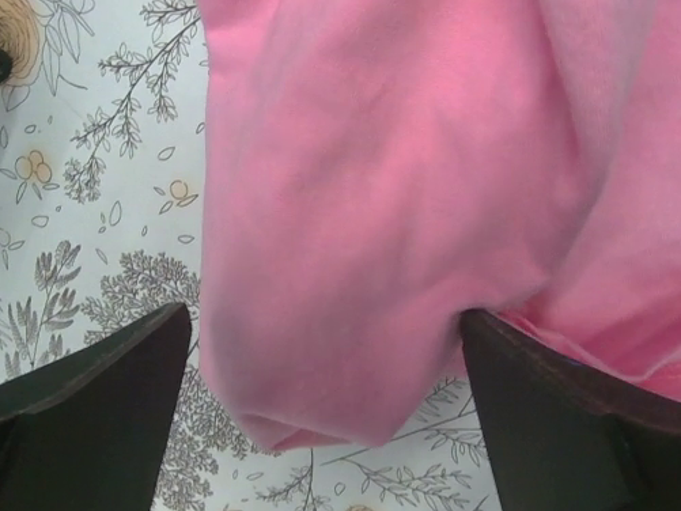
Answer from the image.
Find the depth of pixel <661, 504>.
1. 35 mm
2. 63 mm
2
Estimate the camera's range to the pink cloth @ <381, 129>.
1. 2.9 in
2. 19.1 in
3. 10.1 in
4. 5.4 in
4
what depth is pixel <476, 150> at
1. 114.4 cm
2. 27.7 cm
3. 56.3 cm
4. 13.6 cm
4
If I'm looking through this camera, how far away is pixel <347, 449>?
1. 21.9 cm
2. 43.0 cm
1
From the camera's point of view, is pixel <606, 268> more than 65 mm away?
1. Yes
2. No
1
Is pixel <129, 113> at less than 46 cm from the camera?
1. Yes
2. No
1
